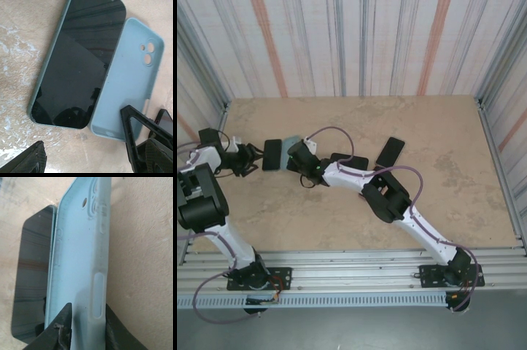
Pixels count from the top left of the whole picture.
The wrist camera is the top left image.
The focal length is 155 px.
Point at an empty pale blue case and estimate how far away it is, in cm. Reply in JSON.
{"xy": [130, 79], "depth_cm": 21.8}
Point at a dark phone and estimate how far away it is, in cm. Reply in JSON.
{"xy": [76, 63], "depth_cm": 14.6}
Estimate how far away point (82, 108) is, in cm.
16.4
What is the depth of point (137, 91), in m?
0.24
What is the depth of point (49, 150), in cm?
15.5
